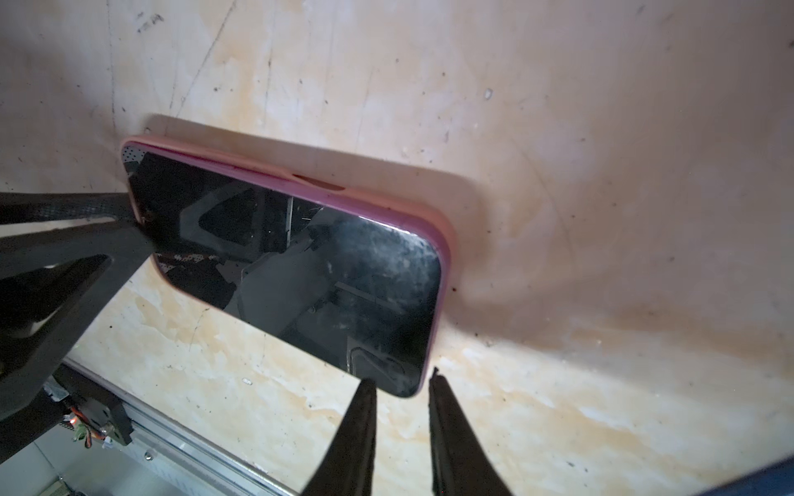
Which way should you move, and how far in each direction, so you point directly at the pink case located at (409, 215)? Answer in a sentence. Shift 0.004 metres right and 0.055 metres up.
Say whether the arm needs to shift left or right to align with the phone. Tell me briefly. Left, judging by the image.
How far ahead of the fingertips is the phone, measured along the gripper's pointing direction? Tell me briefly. 0.025 metres more.
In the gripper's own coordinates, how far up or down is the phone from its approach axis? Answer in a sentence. Nudge it 0.038 metres up.
